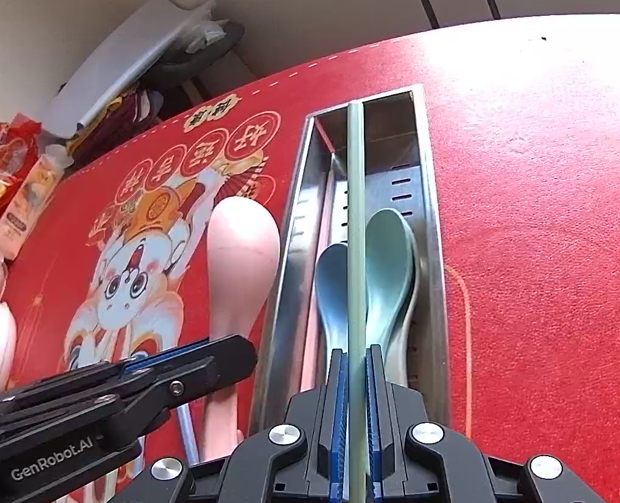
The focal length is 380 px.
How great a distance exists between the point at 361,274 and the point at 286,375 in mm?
90

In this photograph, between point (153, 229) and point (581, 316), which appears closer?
point (581, 316)

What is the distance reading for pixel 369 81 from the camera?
1.218 feet

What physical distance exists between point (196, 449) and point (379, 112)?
0.930 ft

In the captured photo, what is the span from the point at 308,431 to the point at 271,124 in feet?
1.228

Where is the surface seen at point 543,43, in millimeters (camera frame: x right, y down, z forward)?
(236, -227, 295)

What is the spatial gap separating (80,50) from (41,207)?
62.4 centimetres

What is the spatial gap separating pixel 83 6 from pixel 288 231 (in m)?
1.379

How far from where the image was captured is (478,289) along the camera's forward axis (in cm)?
19.8

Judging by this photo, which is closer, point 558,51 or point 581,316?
point 581,316

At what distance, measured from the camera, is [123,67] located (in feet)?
2.921

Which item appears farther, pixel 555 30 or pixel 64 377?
pixel 555 30

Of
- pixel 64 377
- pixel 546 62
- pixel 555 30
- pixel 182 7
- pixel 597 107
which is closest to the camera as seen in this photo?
pixel 64 377

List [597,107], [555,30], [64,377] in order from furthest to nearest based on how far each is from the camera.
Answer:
[555,30] → [597,107] → [64,377]

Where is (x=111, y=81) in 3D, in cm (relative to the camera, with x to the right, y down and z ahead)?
(-56.6, -47.8, 87.0)

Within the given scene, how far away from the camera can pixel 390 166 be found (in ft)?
0.928

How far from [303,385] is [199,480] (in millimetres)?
138

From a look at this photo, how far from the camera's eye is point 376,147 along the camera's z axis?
0.989ft

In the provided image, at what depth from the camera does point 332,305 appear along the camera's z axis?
0.213 m

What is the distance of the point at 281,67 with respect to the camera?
1200 mm

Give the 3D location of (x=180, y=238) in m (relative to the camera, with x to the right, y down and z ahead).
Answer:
(-0.130, -0.014, 0.360)

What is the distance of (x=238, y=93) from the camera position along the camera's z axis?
50.3 centimetres

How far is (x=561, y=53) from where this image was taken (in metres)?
0.276
